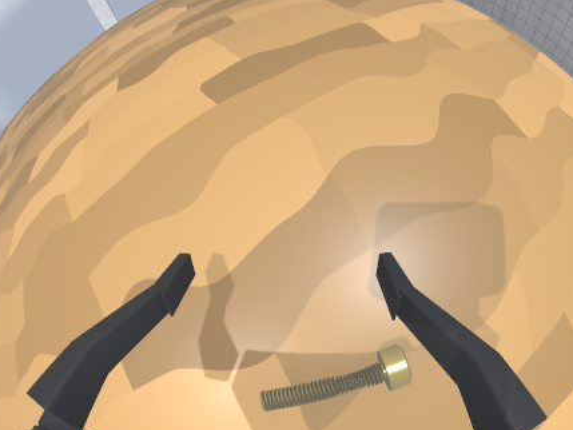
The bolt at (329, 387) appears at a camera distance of 8.6 centimeters.
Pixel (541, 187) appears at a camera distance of 11.0 centimeters.
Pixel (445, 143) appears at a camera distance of 13.5 centimeters.
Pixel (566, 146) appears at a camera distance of 11.5 centimeters.
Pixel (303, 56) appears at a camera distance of 19.3 centimeters.
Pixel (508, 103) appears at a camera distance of 14.1 centimeters.
